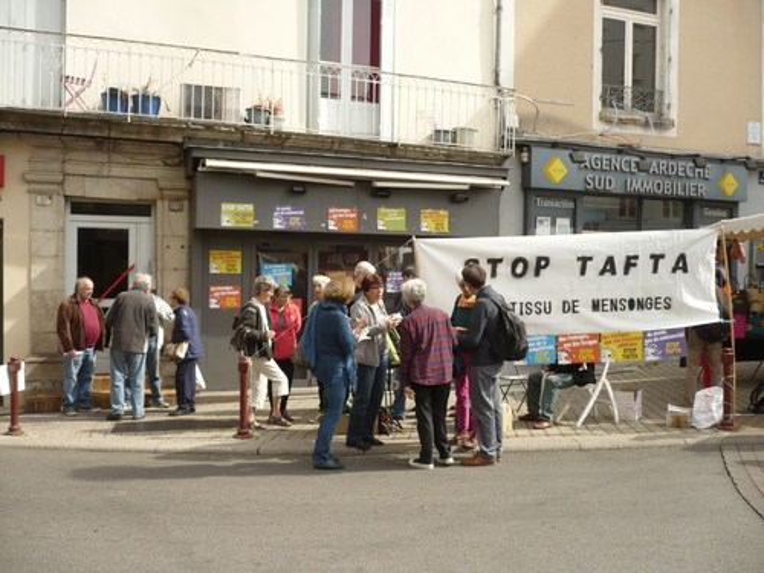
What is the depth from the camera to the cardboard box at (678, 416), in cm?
1007.8
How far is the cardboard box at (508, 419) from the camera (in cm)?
994.5
